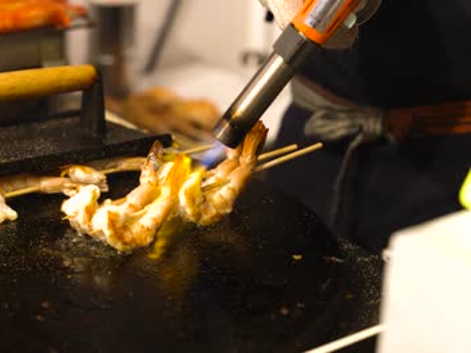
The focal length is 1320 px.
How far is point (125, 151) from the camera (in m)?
0.875
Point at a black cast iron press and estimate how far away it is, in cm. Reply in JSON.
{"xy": [10, 141], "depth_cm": 87.8}
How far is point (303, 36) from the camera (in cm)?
77.1
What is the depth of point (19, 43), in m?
1.083
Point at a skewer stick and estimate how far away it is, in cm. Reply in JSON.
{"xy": [109, 171], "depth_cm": 87.5}
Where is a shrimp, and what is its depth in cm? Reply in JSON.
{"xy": [46, 185], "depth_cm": 84.5}
